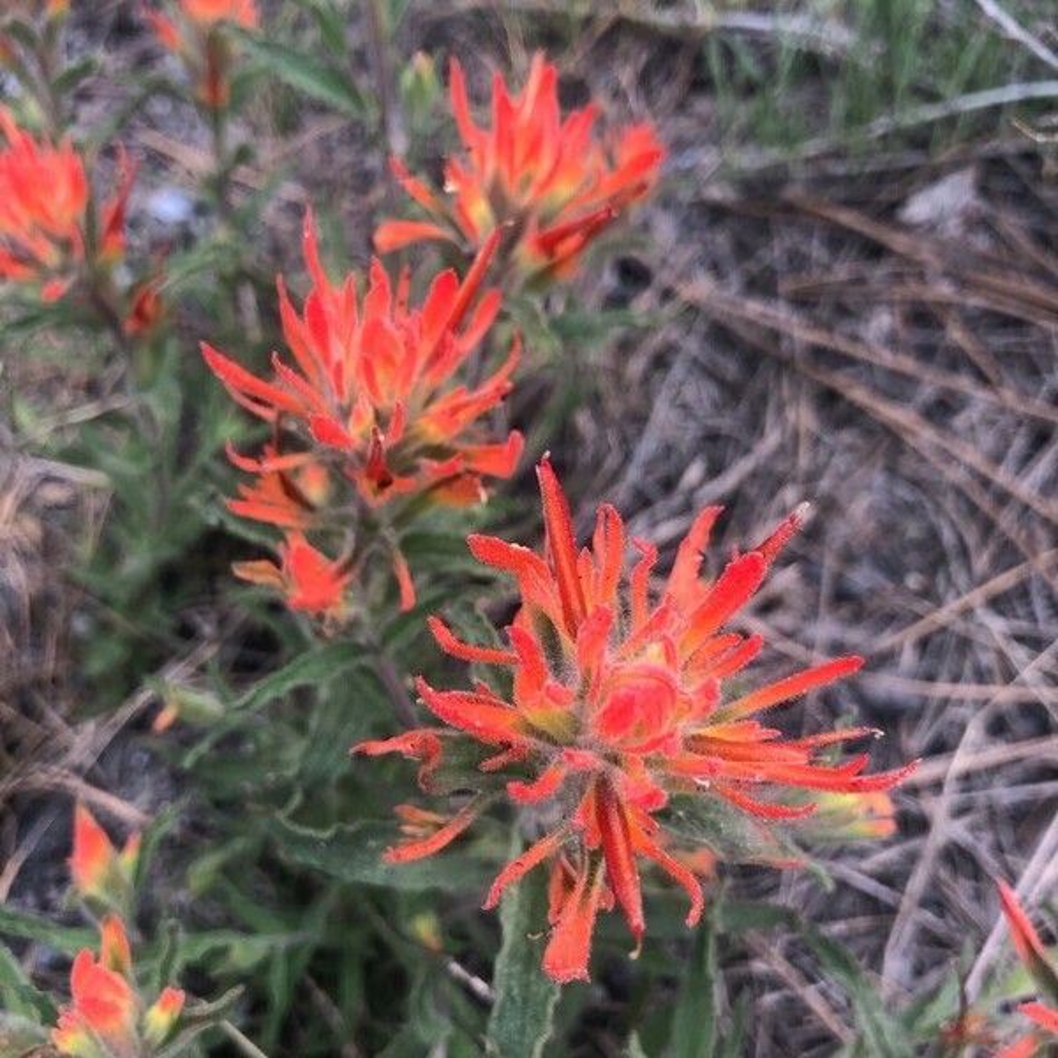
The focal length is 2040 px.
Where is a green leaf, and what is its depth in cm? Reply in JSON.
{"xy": [367, 857], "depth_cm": 28.7}
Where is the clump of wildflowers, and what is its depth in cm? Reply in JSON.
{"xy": [621, 720], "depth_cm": 22.7}
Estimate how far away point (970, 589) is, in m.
0.384
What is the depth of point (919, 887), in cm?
35.1
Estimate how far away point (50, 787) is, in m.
0.373
